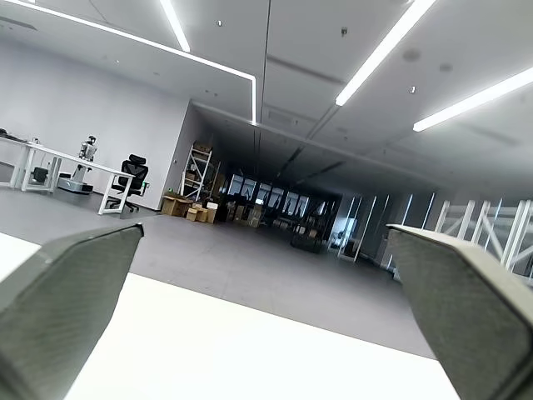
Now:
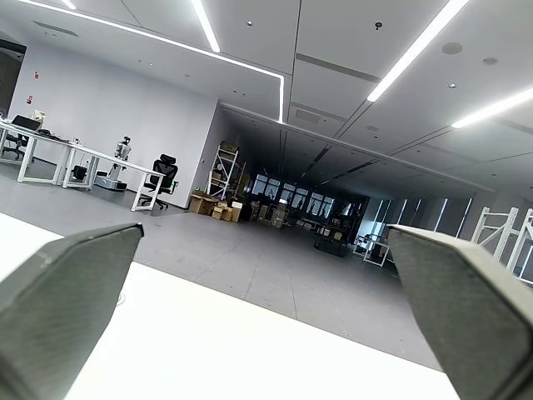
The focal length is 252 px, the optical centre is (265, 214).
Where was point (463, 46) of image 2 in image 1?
[422, 53]
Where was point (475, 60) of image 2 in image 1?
[433, 65]
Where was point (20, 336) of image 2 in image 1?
on the gripper
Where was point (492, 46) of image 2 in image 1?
[448, 52]
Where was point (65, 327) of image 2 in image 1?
on the gripper
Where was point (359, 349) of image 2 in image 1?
[323, 334]
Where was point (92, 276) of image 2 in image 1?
on the gripper
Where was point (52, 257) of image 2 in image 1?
on the gripper
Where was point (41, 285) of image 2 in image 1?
on the gripper
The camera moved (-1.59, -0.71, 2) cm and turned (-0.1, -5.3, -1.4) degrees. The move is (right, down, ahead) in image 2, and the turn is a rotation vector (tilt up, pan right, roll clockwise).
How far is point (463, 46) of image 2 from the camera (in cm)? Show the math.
In image 1: (422, 53)
Lens distortion: small
Without the rotation = (422, 53) rotated by (0.1, 5.3, 1.4) degrees = (461, 46)
Parallax in x = 461 - 463 = -2 px, too small to triangulate
Depth ≈ 192.1 cm
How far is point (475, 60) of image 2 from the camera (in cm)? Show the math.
In image 1: (433, 65)
Lens distortion: small
Without the rotation = (433, 65) rotated by (0.1, 5.3, 1.4) degrees = (473, 59)
Parallax in x = 473 - 475 = -2 px, too small to triangulate
Depth ≈ 199.1 cm
